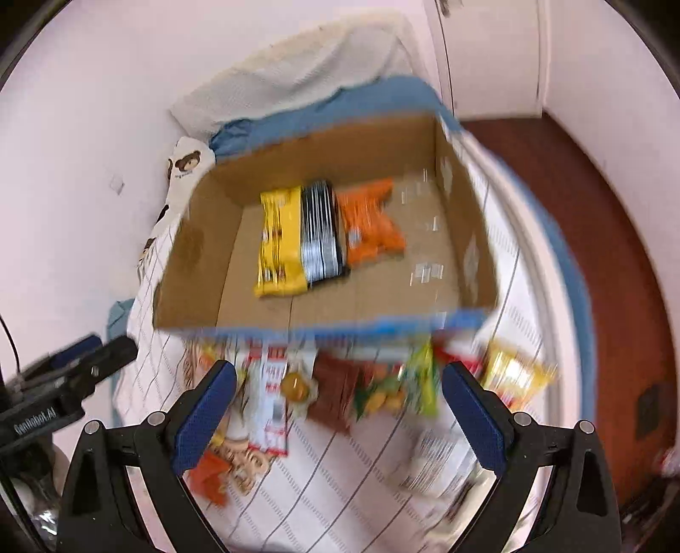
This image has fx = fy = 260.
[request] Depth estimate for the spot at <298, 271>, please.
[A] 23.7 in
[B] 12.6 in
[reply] [B] 12.6 in
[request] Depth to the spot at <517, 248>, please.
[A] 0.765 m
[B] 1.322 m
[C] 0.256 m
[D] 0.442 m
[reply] [C] 0.256 m
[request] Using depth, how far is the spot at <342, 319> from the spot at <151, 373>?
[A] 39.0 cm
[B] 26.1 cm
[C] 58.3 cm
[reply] [A] 39.0 cm
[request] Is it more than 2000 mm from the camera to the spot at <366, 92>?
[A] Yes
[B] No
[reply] [B] No
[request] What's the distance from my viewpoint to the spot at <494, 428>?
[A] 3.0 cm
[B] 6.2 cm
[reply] [B] 6.2 cm
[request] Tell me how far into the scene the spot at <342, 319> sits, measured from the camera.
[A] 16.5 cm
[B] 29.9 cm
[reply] [B] 29.9 cm
